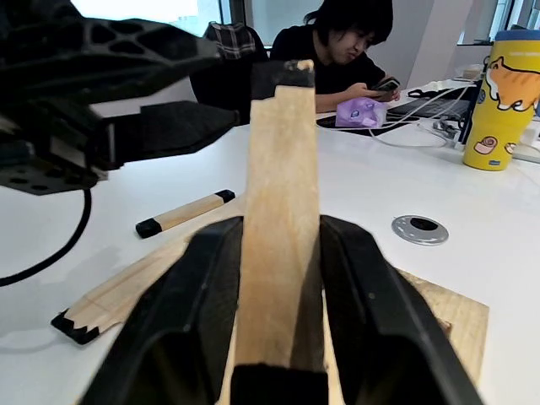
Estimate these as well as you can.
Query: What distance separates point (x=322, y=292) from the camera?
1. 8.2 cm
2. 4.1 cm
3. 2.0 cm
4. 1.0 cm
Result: 1
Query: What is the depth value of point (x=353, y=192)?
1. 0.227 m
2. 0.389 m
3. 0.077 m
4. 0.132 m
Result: 2
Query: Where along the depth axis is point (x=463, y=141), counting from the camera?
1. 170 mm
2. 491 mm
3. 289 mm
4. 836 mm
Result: 2
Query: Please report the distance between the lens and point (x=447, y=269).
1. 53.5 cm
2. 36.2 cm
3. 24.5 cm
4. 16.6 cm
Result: 3
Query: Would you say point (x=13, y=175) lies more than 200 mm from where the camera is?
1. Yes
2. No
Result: 2
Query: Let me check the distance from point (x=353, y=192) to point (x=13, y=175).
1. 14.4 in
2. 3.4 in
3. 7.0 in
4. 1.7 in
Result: 1
